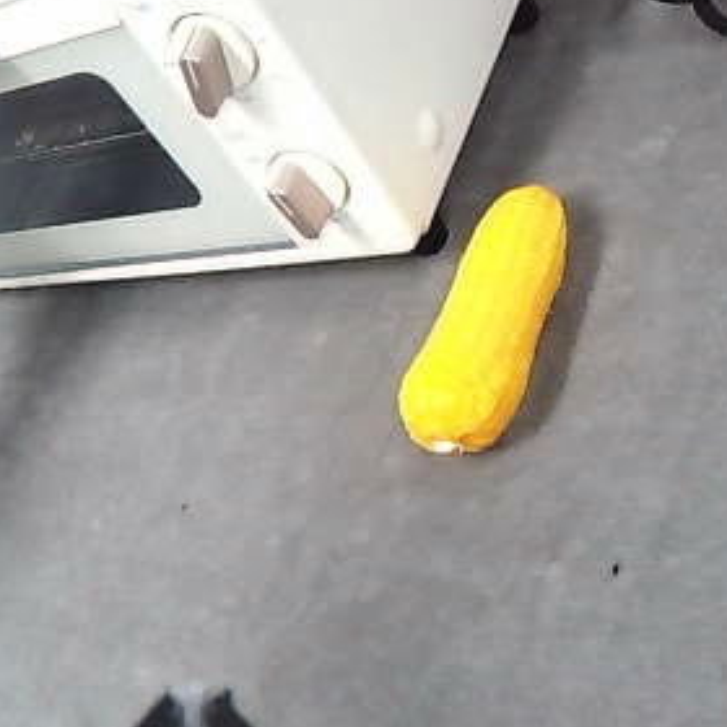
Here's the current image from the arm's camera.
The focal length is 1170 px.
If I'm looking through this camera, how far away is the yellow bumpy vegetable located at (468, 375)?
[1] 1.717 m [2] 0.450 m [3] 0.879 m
[2] 0.450 m
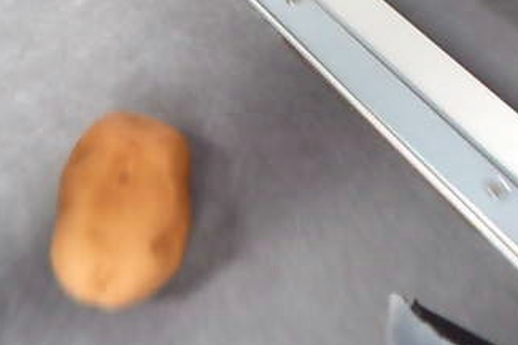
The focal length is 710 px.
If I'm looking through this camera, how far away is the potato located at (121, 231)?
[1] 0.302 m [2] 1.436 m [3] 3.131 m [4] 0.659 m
[1] 0.302 m
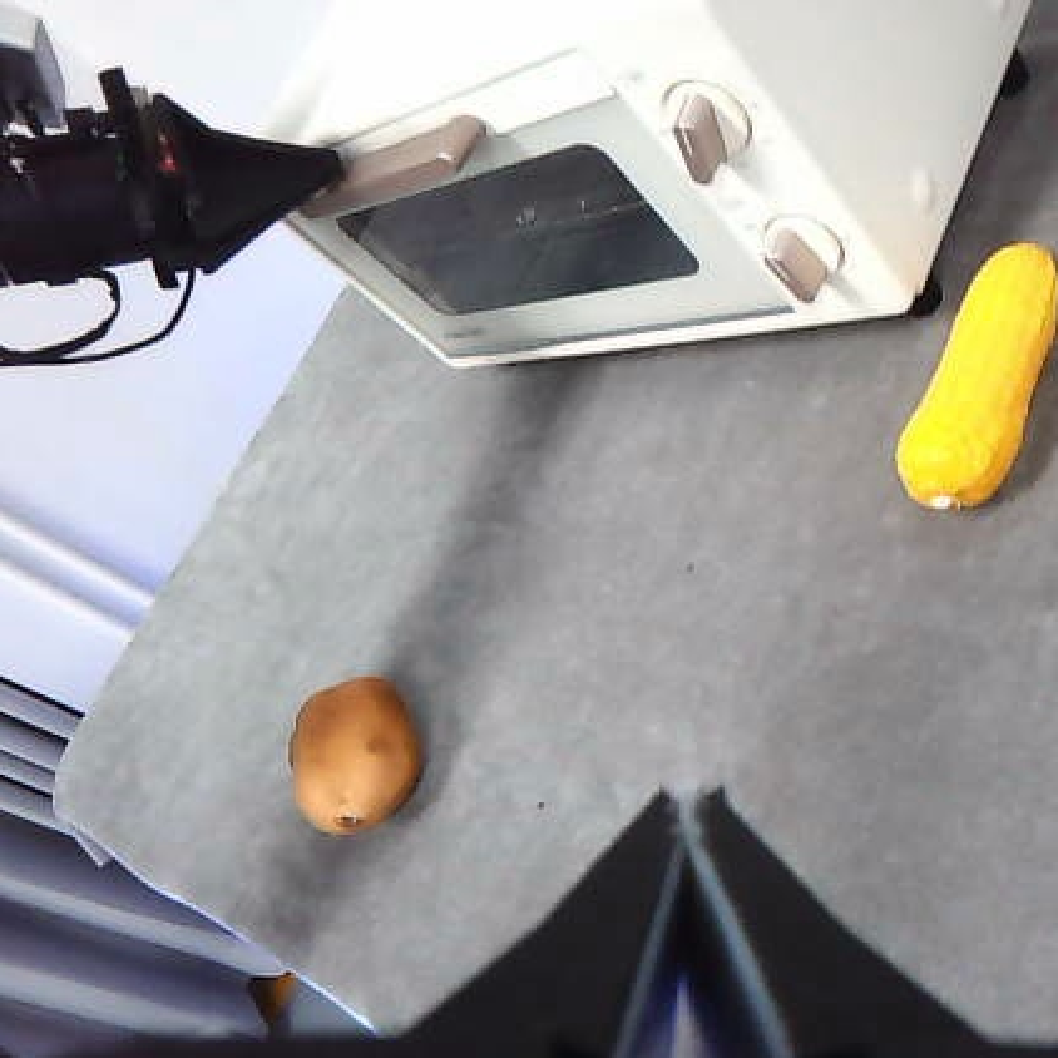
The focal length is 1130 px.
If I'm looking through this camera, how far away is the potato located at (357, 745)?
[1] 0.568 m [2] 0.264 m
[1] 0.568 m
